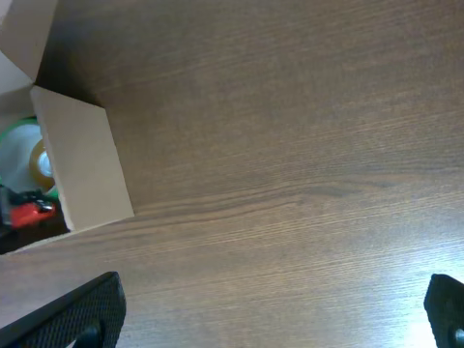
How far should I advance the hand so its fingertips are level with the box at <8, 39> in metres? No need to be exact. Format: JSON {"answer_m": 0.22}
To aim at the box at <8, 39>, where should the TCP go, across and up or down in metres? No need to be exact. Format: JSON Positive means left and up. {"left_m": 0.24, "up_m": 0.06}
